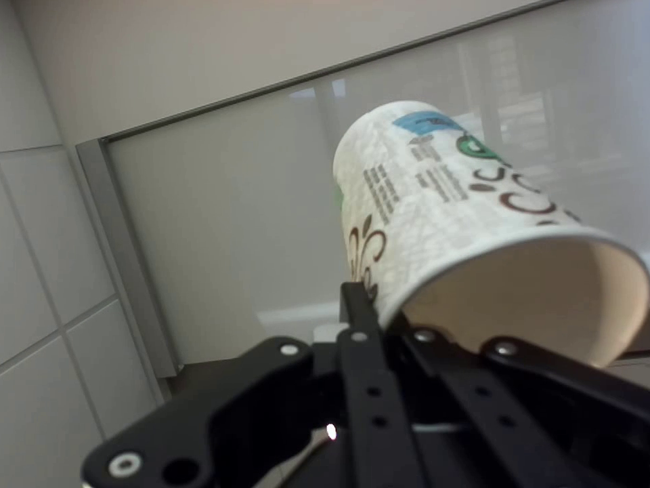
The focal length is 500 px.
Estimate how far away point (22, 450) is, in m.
1.207
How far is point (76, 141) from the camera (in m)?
1.545
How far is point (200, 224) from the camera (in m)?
1.567
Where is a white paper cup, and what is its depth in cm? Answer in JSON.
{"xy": [437, 197], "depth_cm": 14.7}
